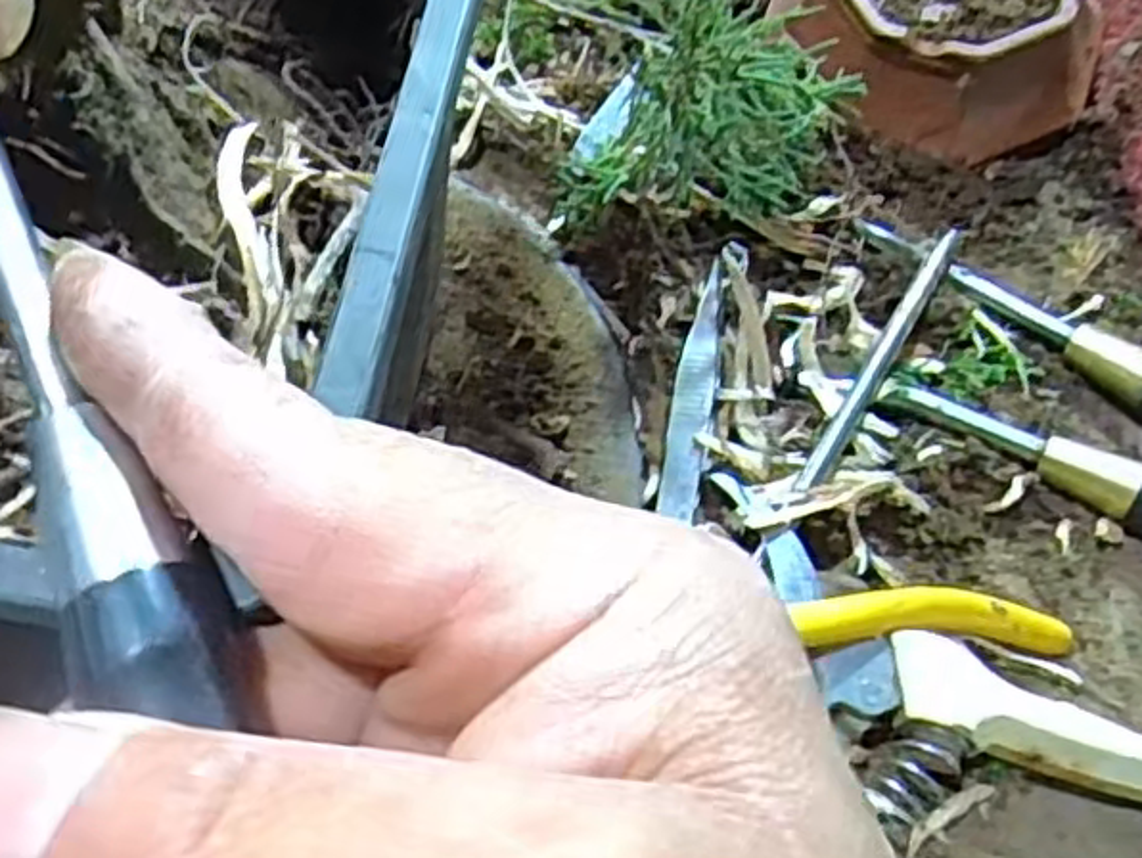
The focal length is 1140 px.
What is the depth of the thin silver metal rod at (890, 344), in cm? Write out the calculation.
Edges: (955, 229), (804, 491)
Real span ≈ 8.0 cm
Span in the image = √((955 - 804)² + (491 - 229)²) = 302 px
Distance from the camera = focal length × real span / span in the image = 1140 × 8.0 / 302 = 30.2 cm
